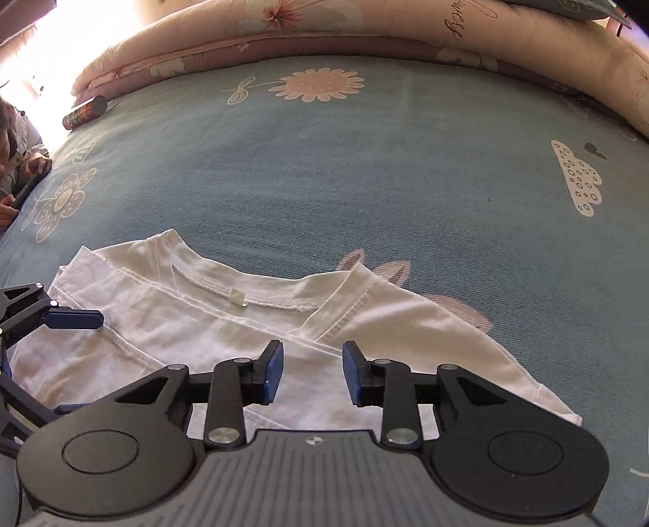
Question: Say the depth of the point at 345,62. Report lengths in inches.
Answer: 14.6 inches.

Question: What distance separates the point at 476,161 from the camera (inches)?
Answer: 8.6 inches.

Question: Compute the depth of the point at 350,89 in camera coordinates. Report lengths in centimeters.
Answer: 31.9 centimeters.

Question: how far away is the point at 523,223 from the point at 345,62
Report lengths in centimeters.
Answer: 36.1 centimeters.

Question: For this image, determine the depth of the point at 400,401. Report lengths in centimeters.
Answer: 7.1 centimeters.

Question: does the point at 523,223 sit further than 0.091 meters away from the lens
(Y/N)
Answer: Y.

